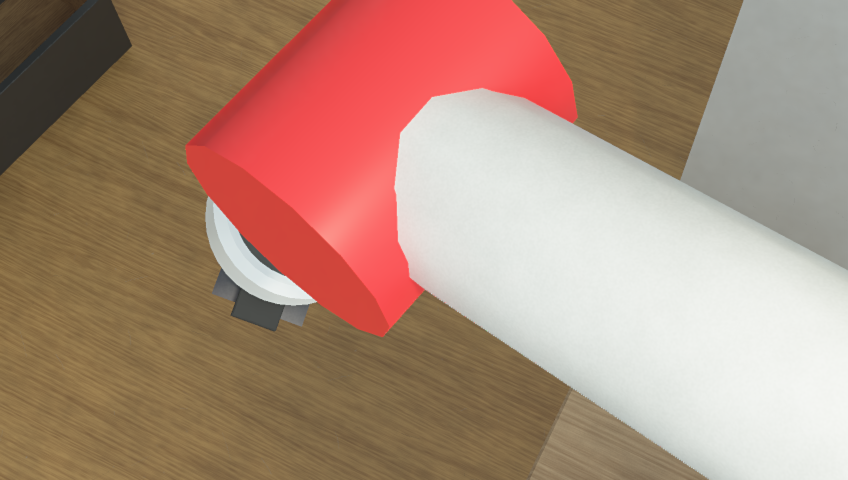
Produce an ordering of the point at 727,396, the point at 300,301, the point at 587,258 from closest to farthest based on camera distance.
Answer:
the point at 727,396 < the point at 587,258 < the point at 300,301

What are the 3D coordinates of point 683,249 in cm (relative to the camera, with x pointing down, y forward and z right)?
(0.2, 32.5, 6.4)

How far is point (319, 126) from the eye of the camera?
0.366 metres

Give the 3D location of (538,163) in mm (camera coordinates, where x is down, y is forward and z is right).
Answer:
(-20, 350, 31)

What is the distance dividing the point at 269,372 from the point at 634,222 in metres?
1.386

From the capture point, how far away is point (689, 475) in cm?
81.4

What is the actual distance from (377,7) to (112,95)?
152.9 centimetres

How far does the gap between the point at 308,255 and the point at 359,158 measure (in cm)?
4.0

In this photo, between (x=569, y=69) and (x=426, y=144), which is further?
(x=569, y=69)

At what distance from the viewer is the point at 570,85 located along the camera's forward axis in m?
0.395

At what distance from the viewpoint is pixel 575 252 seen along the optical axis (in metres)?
0.335

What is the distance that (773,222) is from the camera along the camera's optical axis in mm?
1294

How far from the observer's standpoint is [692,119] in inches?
70.97

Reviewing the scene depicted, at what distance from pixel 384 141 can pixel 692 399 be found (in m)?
0.113

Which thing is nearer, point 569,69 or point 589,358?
point 589,358

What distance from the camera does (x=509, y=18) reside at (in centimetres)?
38.1

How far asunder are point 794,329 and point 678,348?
28 millimetres

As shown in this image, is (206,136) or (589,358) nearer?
(589,358)

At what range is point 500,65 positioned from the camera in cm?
37.9

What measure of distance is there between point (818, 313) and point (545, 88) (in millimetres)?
118

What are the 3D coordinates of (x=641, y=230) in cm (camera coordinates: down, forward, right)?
(-0.2, 33.1, 5.5)

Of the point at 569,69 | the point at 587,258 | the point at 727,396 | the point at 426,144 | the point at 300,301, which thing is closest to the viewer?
the point at 727,396

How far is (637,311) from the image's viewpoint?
32.4cm
